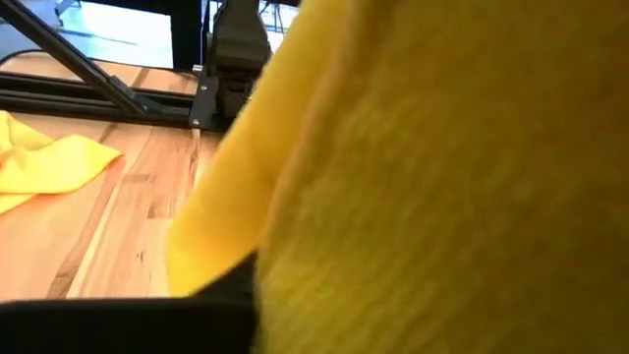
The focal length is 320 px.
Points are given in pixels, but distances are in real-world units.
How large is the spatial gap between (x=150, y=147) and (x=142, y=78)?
21.1 centimetres

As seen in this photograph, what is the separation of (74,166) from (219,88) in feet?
0.68

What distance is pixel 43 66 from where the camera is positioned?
0.52 m

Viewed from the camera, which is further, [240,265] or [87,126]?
[87,126]

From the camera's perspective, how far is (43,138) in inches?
15.84

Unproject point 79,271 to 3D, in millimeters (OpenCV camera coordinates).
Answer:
(-228, 88, 297)

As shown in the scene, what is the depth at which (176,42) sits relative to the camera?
0.84 metres

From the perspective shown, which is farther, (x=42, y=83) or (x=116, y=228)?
(x=42, y=83)

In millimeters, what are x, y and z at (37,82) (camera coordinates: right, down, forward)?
(-417, -141, 466)

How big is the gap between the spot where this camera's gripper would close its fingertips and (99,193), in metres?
0.37

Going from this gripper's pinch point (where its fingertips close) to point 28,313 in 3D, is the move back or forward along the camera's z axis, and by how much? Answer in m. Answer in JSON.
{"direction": "back", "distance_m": 0.075}

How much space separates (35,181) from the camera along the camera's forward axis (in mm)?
347

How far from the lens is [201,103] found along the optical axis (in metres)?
0.51

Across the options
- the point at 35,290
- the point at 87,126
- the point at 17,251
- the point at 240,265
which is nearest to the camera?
the point at 240,265

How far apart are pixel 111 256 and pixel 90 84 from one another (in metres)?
0.25

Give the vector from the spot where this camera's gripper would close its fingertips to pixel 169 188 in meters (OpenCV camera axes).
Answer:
(-0.200, -0.006, 0.290)

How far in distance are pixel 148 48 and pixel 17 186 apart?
0.47m

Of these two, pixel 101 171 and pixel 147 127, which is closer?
pixel 101 171

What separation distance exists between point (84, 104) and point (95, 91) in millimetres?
32

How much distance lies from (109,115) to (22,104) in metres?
0.11

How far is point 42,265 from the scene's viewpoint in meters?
0.29

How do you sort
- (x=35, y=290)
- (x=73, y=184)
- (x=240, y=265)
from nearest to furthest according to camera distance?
(x=240, y=265)
(x=35, y=290)
(x=73, y=184)

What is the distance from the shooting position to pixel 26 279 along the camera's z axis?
0.28 meters

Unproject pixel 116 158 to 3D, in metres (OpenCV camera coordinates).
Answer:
(-0.267, -0.025, 0.415)

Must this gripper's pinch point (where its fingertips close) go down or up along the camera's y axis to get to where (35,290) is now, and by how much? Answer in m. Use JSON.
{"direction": "down", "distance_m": 0.080}

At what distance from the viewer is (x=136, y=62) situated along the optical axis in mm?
622

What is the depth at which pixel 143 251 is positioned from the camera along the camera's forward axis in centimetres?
32.9
